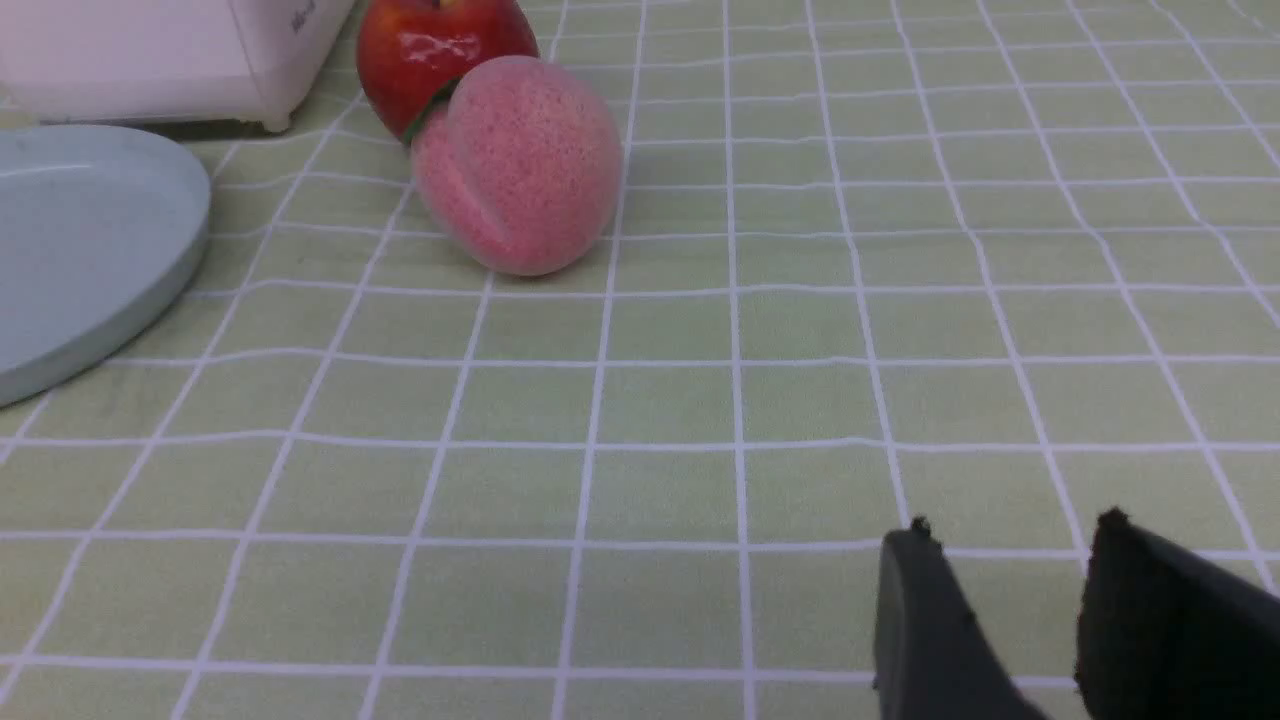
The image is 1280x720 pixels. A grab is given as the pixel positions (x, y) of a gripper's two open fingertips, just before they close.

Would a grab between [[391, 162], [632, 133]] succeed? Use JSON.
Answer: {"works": true}

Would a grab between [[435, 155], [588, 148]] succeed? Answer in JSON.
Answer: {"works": false, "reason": "too_narrow"}

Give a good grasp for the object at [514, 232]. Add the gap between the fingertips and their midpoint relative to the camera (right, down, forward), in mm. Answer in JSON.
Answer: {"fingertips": [[387, 163], [630, 161]], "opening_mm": 90, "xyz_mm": [-55, -78, 333]}

